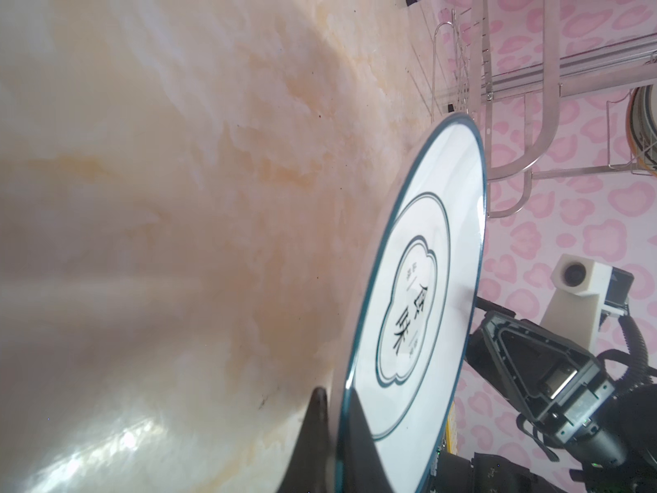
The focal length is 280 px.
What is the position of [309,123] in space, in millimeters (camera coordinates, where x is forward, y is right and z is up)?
(182, -12, 76)

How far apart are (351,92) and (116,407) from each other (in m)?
0.24

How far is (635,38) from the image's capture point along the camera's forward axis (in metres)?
0.53

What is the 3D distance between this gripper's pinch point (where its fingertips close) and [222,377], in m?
0.06

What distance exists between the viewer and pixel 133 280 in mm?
98

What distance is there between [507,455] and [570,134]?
2.499 feet

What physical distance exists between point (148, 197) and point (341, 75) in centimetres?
17.3

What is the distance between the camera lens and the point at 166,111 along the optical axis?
0.11 metres

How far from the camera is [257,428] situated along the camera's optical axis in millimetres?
149

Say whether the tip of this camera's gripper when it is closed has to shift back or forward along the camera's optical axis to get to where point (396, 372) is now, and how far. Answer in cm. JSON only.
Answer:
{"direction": "forward", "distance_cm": 6.3}

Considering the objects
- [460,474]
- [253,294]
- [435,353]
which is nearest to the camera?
[253,294]

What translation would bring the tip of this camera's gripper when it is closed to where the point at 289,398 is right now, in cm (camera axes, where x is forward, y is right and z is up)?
(7.7, -2.5, -3.7)

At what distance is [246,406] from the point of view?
14.2 centimetres

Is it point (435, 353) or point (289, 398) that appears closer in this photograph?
point (289, 398)

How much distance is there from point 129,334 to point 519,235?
2.703ft

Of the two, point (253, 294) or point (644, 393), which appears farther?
point (644, 393)

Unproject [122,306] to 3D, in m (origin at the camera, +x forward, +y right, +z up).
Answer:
(0.096, -0.071, -0.019)

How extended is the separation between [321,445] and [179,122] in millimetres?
117

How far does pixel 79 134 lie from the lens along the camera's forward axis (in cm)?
8.6

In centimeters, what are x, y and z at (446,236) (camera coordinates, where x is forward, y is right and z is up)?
(18.2, 7.9, 0.6)

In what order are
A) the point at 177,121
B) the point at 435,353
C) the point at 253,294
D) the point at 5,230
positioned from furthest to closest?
the point at 435,353 > the point at 253,294 > the point at 177,121 > the point at 5,230

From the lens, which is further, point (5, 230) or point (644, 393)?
point (644, 393)

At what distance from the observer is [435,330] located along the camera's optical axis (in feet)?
0.67

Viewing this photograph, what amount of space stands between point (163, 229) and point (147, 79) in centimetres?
5.1

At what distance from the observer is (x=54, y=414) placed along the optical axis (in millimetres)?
82

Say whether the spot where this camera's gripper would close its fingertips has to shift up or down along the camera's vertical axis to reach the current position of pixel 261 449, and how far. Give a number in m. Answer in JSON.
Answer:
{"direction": "down", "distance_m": 0.053}

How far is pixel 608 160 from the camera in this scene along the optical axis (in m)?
0.59
